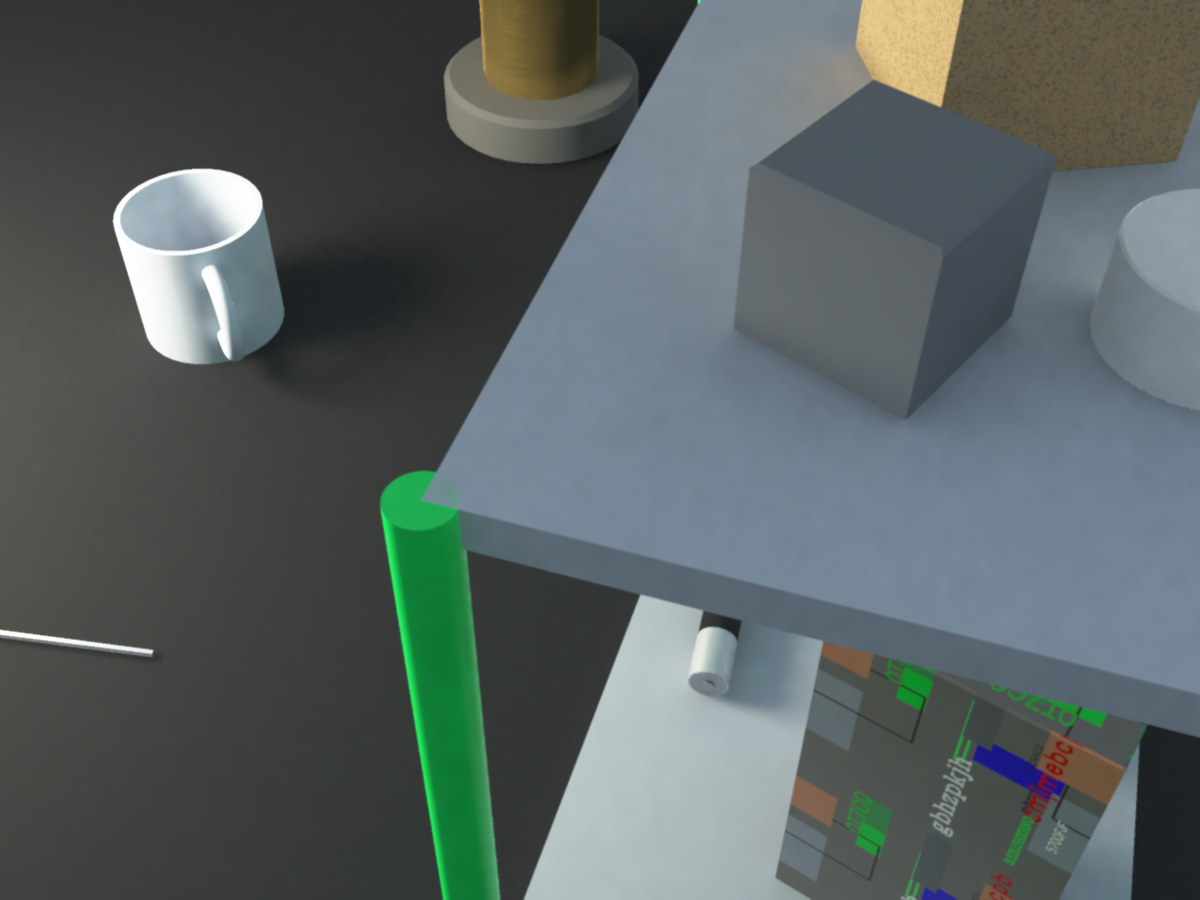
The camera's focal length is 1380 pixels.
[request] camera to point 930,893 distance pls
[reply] Its depth is about 49.4 centimetres.
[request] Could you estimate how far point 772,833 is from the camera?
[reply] Depth: 56.9 centimetres.
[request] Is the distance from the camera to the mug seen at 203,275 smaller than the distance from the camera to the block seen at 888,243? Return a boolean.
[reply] False
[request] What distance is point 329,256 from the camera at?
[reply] Point 329,256 sits about 86.0 centimetres away.
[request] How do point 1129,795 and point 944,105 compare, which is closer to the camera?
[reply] Point 944,105, I think.
